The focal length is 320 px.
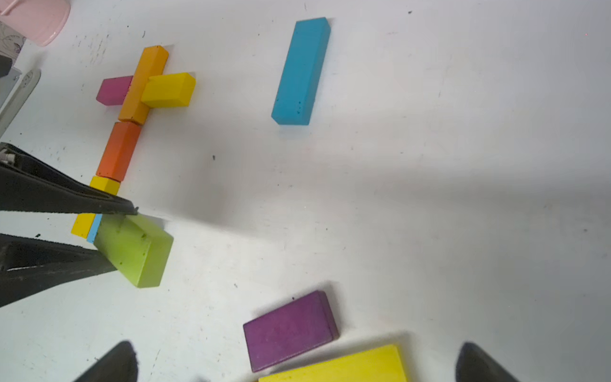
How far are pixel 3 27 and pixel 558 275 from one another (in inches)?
37.15

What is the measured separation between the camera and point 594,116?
18.6 cm

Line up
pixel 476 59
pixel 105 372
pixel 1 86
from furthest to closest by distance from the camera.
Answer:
pixel 1 86 > pixel 476 59 > pixel 105 372

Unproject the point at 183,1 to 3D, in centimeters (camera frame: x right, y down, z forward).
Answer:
(-15.4, -22.3, 38.6)

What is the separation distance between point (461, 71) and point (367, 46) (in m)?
0.07

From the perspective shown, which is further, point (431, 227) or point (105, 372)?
point (431, 227)

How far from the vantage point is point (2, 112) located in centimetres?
48.5

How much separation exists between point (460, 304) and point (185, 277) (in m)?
0.20

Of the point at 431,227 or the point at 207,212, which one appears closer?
the point at 431,227

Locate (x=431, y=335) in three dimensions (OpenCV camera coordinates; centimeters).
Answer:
(7.0, 7.5, 18.6)

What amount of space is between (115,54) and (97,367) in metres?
0.45

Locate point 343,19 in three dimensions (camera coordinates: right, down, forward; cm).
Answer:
(3.3, -14.0, 27.5)

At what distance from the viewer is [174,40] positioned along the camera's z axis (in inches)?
14.54

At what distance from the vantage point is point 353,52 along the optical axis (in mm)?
261

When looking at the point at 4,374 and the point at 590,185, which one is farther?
the point at 4,374

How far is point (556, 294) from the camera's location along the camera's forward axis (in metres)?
0.17

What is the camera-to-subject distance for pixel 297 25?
275mm

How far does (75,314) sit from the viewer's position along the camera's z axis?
301mm

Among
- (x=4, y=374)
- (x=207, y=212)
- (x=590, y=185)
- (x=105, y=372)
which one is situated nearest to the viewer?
(x=105, y=372)

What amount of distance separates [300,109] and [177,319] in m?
0.18

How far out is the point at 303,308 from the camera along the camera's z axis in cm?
20.4

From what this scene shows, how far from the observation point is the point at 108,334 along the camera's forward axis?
0.913 feet

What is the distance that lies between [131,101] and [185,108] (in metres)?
0.07
